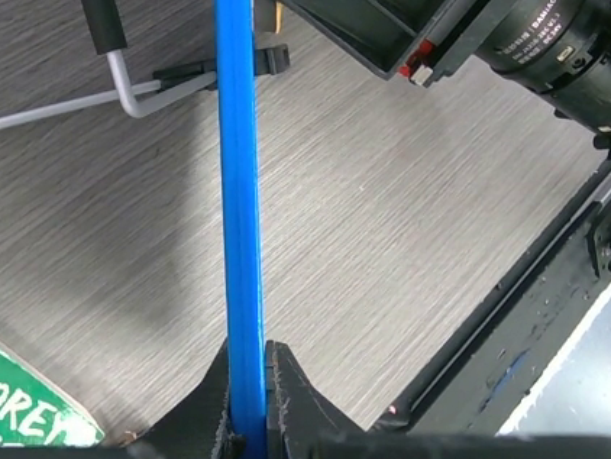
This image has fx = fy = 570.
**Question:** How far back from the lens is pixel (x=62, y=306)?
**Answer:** About 27.6 cm

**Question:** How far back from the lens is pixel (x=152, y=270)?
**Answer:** About 30.7 cm

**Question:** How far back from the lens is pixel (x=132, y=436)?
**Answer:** About 28.7 cm

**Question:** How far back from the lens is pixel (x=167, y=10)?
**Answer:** About 29.6 cm

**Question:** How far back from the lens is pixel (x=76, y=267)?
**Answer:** About 27.9 cm

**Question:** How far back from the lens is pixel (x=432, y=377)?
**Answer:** About 50.7 cm

